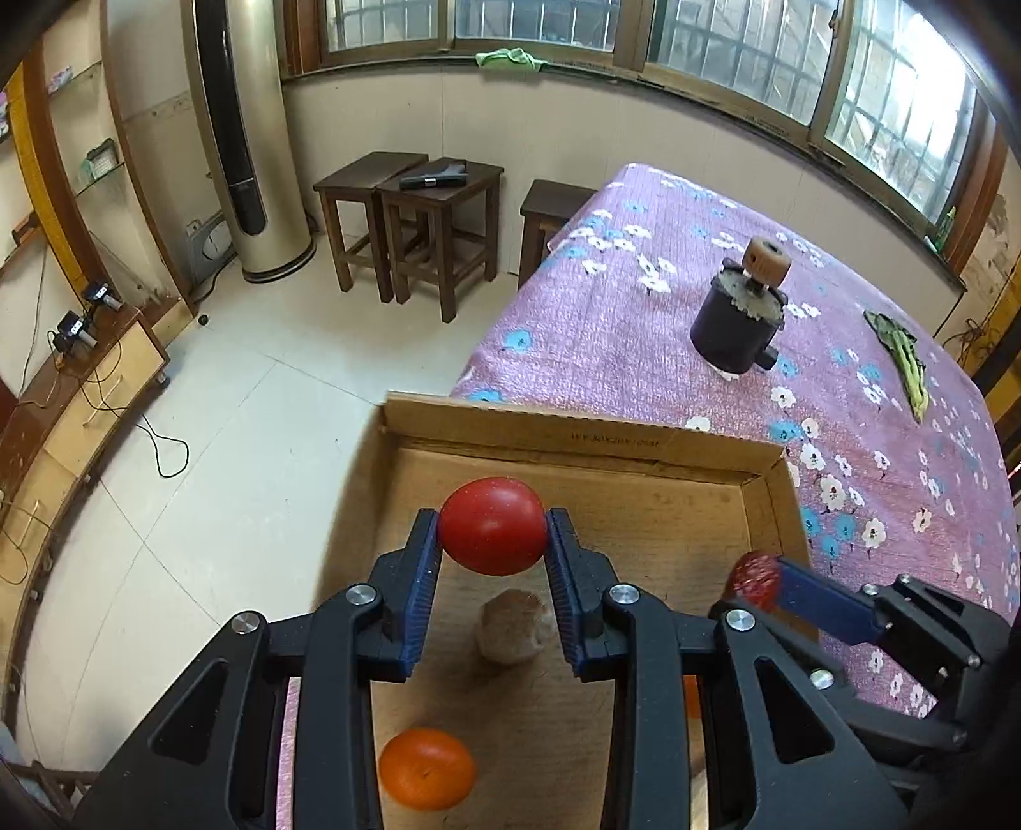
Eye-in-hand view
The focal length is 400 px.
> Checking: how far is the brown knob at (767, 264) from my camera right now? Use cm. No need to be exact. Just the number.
20
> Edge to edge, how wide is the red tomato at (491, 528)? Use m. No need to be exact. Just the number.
0.03
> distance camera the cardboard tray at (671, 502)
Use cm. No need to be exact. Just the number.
18
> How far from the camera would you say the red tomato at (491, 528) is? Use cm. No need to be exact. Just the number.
10
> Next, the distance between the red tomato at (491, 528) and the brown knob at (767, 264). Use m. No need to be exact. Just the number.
0.24
